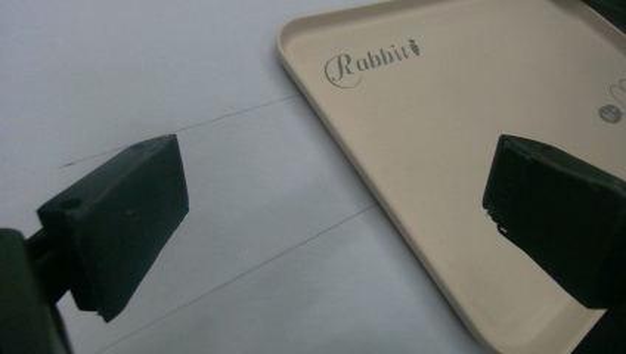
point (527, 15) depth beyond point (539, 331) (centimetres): 16.9
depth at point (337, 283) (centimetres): 16.6
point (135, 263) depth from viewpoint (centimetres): 7.1
